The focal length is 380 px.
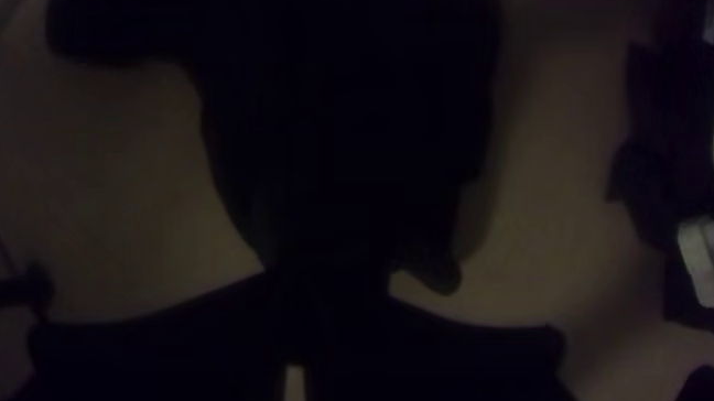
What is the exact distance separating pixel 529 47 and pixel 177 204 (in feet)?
0.944

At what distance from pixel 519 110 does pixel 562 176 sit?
2.16 inches

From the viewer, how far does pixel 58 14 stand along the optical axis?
27.5cm

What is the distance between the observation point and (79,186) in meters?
0.270

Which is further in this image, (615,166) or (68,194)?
(68,194)

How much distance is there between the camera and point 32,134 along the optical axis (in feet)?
0.919

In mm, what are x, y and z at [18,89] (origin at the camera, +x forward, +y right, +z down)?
(287, -381, -122)

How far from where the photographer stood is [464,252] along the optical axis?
0.241 m

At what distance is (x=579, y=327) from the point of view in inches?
9.04

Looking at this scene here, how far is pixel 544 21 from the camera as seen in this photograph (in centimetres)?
24.3

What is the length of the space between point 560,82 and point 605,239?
0.118 meters

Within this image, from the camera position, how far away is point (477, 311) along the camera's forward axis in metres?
0.238

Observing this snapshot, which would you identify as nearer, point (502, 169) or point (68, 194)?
point (502, 169)

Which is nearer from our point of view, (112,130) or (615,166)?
(615,166)

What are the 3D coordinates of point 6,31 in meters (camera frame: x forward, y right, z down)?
(0.299, -0.458, -0.222)

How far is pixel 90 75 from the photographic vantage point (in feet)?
0.904

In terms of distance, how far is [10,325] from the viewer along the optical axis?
0.893 feet

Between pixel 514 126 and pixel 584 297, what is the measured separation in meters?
0.133

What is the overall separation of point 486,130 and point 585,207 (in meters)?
0.095

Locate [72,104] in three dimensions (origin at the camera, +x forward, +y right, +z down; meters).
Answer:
(0.276, -0.268, -0.089)

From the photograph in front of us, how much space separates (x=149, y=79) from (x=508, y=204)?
0.293 meters
